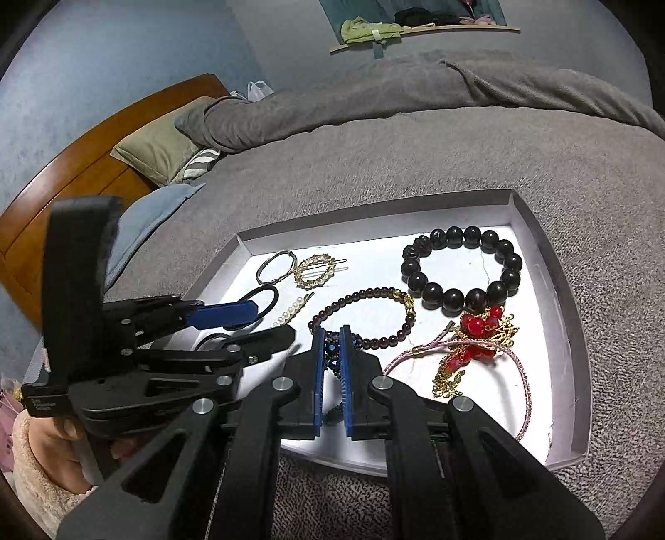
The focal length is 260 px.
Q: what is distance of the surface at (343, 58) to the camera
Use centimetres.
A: Roughly 156.3 cm
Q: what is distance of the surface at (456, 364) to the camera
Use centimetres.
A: Roughly 11.9 cm
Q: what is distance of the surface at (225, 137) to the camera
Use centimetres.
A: Roughly 85.5 cm
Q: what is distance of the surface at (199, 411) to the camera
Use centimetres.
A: Roughly 6.4 cm
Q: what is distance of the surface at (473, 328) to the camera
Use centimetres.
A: Roughly 11.5 cm
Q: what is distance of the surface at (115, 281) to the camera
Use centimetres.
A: Roughly 49.3 cm
